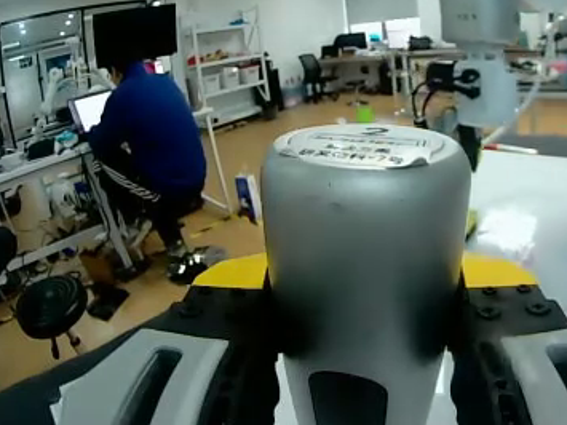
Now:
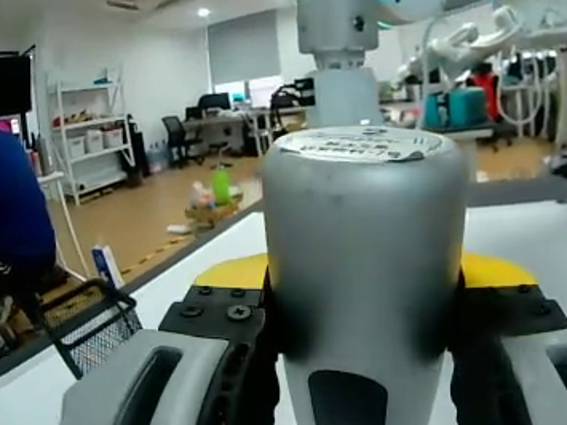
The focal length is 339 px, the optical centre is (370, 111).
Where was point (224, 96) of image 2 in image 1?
[360, 36]
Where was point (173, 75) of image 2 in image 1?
[309, 15]
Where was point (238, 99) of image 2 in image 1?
[375, 40]
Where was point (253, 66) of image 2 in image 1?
[390, 7]
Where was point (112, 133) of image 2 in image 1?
[248, 70]
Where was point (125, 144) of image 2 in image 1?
[261, 80]
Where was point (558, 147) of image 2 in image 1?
out of view
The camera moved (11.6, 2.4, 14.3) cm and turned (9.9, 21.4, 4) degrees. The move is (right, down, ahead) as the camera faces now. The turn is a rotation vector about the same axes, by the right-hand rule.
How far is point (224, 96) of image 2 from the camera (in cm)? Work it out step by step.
Match in image 1: (360, 36)
Lens distortion: too large to triangulate
Depth ≈ 540.3 cm
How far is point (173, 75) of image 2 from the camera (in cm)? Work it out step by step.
Match in image 1: (309, 15)
Lens distortion: too large to triangulate
Depth ≈ 501.9 cm
